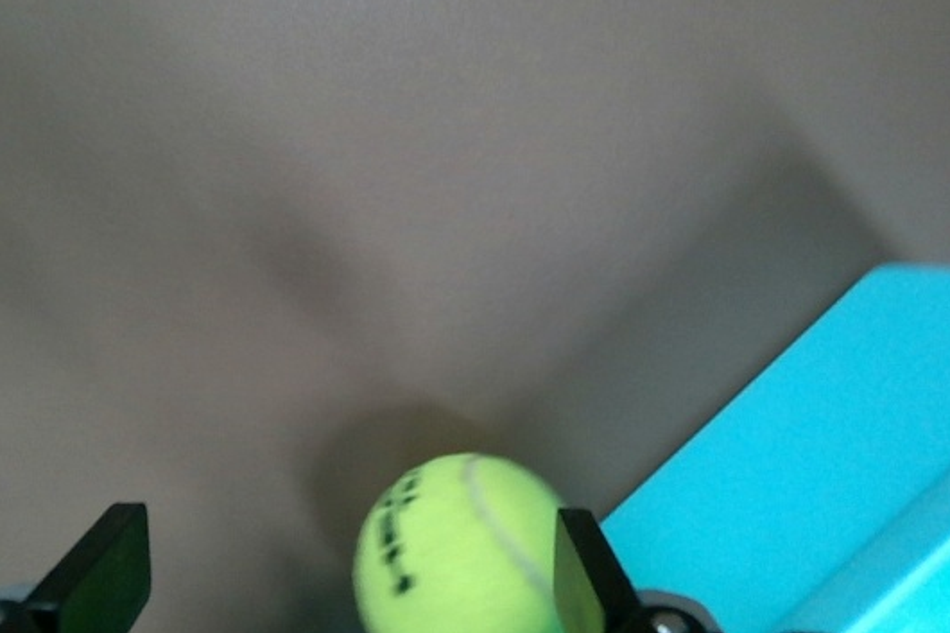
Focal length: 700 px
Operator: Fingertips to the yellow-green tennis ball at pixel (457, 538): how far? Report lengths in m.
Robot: 0.025
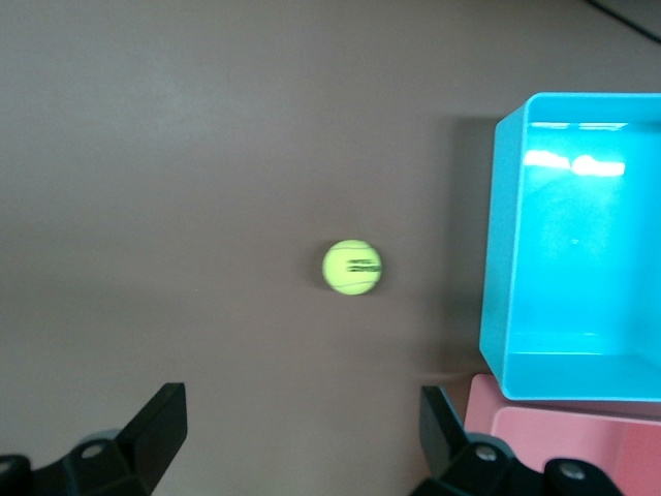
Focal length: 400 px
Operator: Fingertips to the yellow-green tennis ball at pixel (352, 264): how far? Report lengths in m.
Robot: 0.303
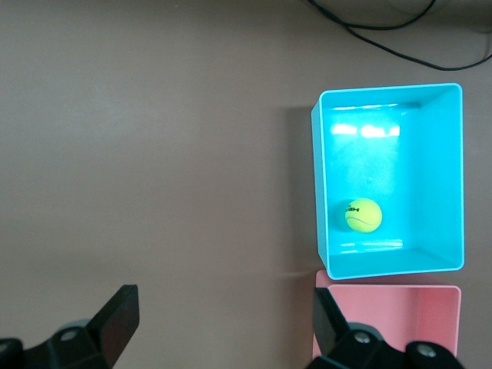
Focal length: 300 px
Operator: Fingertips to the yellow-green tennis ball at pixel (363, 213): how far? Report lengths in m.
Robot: 0.442
